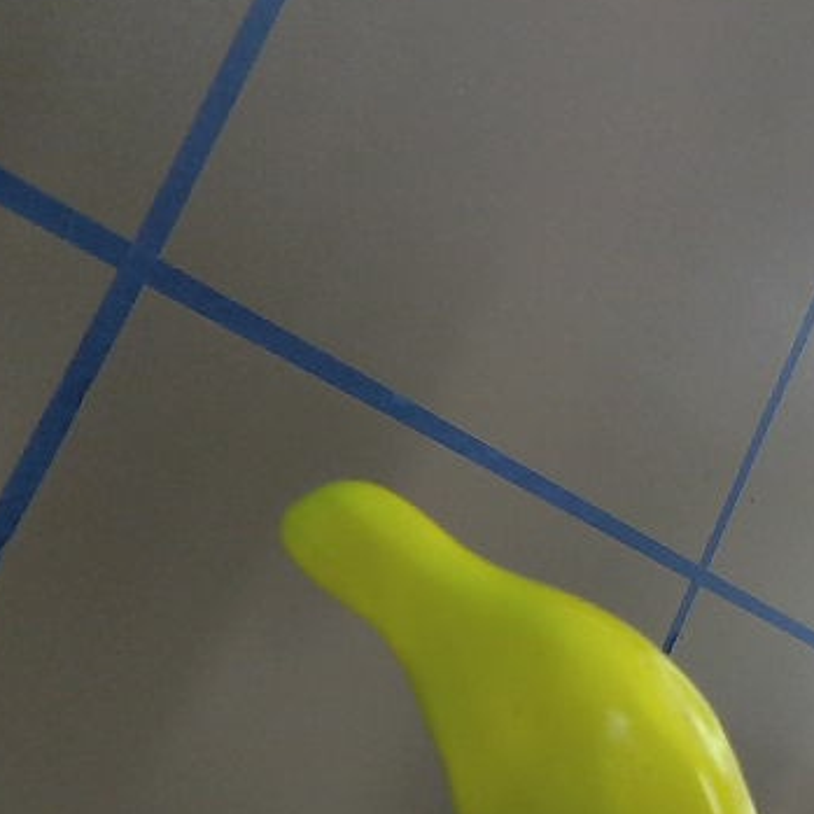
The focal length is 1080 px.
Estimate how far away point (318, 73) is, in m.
0.390
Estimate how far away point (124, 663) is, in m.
0.391
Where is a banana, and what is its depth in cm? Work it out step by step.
Location: (602, 803)
Edge pixels: (454, 792), (683, 677)
Size in the image = √((683 - 454)² + (792 - 677)²) = 256 px
True size ≈ 3.0 cm
Depth = focal length × true size / size in the image = 1080 × 3.0 / 256 = 12.7 cm
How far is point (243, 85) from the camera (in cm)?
37.1
